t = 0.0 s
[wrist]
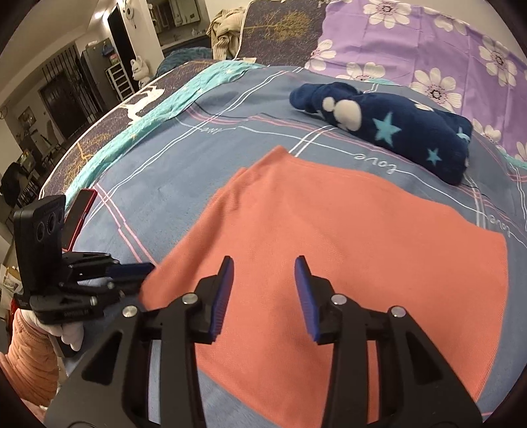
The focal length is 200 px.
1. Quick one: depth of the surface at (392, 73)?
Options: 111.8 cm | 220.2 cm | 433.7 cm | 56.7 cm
56.7 cm
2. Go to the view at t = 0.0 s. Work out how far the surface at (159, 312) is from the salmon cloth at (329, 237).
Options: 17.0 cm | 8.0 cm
17.0 cm
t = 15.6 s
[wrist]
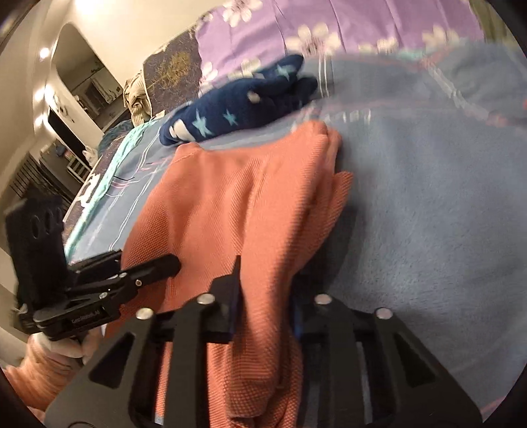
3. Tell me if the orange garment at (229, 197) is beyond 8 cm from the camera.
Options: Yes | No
Yes
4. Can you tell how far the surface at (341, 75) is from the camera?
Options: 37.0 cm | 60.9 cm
37.0 cm
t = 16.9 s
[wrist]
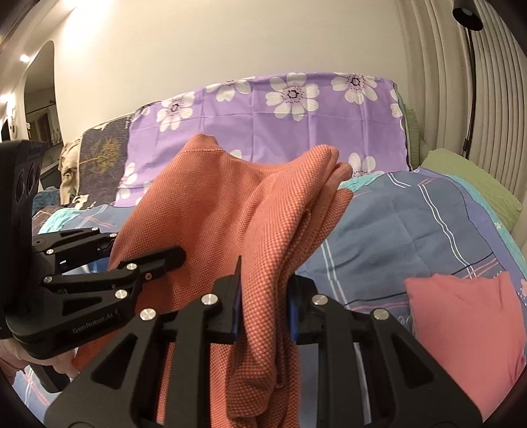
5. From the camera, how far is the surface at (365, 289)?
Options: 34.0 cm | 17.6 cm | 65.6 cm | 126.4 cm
34.0 cm
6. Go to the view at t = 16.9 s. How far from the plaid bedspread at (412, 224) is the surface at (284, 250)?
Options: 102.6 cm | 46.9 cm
46.9 cm
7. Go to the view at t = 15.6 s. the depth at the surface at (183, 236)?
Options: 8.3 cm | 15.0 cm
15.0 cm
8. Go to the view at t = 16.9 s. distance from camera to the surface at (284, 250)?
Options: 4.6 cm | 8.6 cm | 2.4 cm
8.6 cm
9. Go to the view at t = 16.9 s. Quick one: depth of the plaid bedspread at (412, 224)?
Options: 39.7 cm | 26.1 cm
39.7 cm
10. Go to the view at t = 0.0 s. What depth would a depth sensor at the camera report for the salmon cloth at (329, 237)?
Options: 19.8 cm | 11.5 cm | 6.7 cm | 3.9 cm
19.8 cm
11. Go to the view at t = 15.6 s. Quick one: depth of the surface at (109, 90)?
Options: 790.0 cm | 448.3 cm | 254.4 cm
254.4 cm
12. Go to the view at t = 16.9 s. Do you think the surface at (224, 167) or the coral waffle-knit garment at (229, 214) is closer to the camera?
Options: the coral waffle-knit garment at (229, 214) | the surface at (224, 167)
the coral waffle-knit garment at (229, 214)
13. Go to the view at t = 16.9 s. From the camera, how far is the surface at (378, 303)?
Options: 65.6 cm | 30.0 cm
30.0 cm
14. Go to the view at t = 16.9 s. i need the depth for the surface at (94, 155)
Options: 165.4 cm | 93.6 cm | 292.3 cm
93.6 cm
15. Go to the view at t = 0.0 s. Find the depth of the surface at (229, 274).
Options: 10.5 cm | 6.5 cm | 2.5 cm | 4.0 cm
10.5 cm
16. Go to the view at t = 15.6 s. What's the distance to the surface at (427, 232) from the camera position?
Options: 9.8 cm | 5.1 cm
9.8 cm
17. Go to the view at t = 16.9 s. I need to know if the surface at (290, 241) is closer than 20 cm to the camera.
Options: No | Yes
Yes
